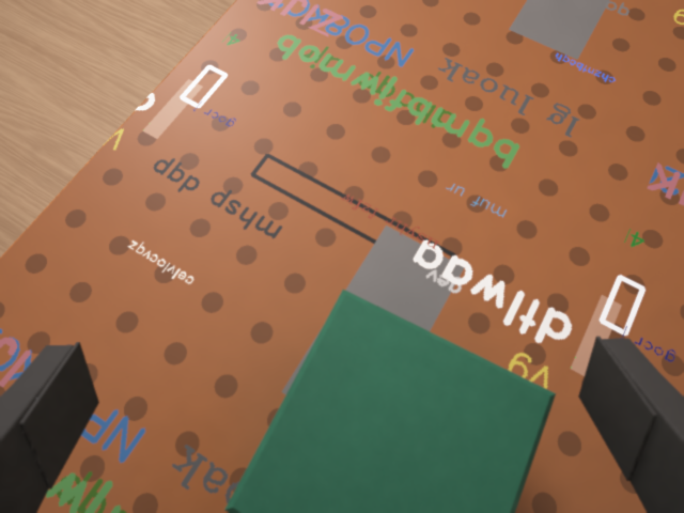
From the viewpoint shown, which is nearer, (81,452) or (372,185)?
(81,452)

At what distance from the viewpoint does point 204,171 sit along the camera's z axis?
17.2cm

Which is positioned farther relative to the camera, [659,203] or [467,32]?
[467,32]

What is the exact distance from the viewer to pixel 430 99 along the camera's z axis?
0.604 feet

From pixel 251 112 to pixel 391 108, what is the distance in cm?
5.0

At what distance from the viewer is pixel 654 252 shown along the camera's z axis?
0.16 metres

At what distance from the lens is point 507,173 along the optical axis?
17.3cm

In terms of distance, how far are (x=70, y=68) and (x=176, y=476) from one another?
1262 millimetres

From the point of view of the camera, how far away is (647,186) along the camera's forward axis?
172 millimetres

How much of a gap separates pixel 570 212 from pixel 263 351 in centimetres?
10.9

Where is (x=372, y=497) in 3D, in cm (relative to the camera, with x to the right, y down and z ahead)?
(0.6, 4.4, 9.3)

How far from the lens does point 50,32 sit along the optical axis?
119.1 centimetres

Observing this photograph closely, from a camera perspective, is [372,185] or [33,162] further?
[33,162]

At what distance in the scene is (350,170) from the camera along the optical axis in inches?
6.81

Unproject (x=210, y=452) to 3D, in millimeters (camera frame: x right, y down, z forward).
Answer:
(-36, 54, 140)

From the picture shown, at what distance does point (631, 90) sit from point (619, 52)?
18 millimetres

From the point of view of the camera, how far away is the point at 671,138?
0.18m
